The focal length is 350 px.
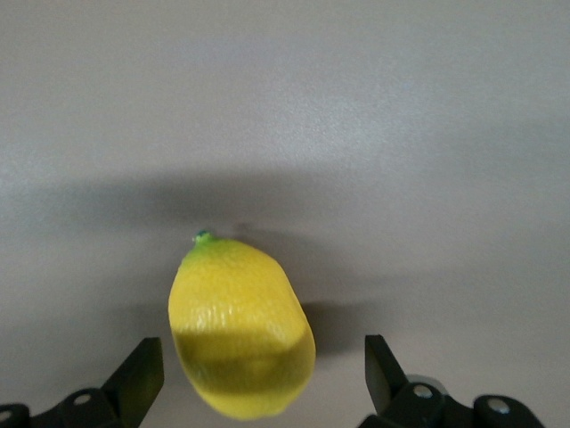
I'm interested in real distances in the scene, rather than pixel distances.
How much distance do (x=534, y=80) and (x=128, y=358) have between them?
0.758 feet

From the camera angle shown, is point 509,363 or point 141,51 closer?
point 141,51

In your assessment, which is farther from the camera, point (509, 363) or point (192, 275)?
point (509, 363)

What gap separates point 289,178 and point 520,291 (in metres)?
0.145

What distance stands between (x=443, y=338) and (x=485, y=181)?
0.091 meters

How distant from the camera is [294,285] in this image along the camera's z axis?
0.630 ft

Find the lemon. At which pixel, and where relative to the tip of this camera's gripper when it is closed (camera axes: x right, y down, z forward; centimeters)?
[241,326], offset (-0.8, -1.3, -1.8)

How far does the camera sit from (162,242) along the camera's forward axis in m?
0.188

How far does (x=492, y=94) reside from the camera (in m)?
0.179

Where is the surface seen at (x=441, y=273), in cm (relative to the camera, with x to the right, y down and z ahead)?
(8.6, 3.2, 19.1)

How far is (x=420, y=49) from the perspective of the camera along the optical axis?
176 millimetres

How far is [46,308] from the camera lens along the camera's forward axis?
192 millimetres

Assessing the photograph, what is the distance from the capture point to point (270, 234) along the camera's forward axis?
188mm

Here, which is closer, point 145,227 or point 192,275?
point 192,275

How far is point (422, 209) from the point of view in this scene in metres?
0.186

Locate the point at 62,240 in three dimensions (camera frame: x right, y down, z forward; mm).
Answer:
(-123, 14, 187)

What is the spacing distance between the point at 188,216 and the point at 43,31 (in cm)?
11.8

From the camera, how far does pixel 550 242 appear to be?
0.621ft
